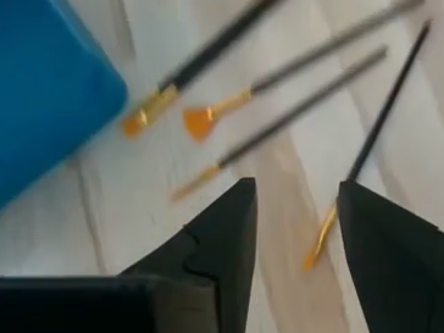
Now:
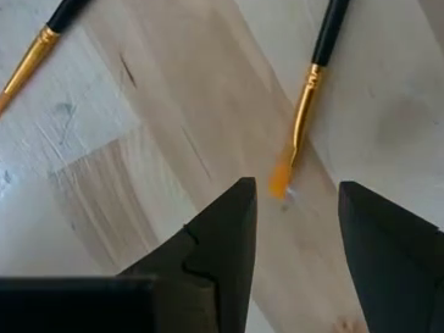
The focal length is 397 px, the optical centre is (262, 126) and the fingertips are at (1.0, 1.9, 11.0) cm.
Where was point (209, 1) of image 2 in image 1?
[293, 170]
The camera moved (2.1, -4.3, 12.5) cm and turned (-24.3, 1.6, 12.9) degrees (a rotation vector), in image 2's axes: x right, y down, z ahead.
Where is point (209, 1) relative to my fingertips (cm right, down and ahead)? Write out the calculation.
Same point in image 1: (293, 170)
Lens distortion: small
Without the rotation = (293, 170) rotated by (24.3, -1.6, -12.9) degrees = (273, -9)
Parallax in x = 273 - 209 = 64 px
Pixels from centre = 273 - 262 = 11 px
Depth = (focal length * move right - pixels from centre * move ahead) / parallax = (397 * 2.1 - 11 * 12.5) / 64 = (833.7 - 137.5) / 64 = 696.2 / 64 = 10.9 cm
Right of the camera = (x - centre x) * depth / focal length = (209 - 262) * 10.9 / 397 = -1.5 cm
Down from the camera = (y - centre y) * depth / focal length = (1 - 126) * 10.9 / 397 = -3.4 cm
From the fingertips = (right, down, depth) - fingertips = (-1.5, -3.4, 10.9) - (1.0, 1.9, 11.0) = (-2.5, -5.3, -0.1) cm
Would closing now pinch that exact spot? no
